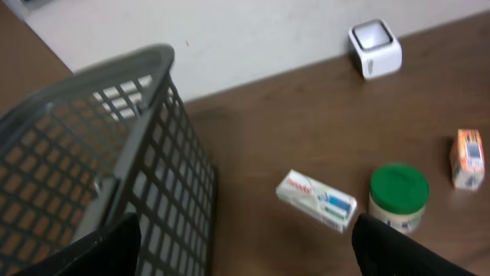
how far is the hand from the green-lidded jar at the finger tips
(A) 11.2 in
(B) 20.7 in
(A) 11.2 in
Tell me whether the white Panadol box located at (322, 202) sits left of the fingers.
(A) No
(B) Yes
(A) No
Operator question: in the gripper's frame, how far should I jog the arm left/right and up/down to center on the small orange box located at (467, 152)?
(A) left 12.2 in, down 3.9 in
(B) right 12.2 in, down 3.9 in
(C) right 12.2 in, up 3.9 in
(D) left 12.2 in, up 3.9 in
(B) right 12.2 in, down 3.9 in
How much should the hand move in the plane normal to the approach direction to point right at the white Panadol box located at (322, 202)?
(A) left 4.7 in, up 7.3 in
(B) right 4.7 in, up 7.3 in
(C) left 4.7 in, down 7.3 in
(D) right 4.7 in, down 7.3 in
(D) right 4.7 in, down 7.3 in
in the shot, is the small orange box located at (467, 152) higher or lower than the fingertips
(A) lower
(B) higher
(B) higher
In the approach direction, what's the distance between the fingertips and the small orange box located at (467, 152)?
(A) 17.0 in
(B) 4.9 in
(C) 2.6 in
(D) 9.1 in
(D) 9.1 in
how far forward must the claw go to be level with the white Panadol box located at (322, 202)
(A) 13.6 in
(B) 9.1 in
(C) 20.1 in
(B) 9.1 in
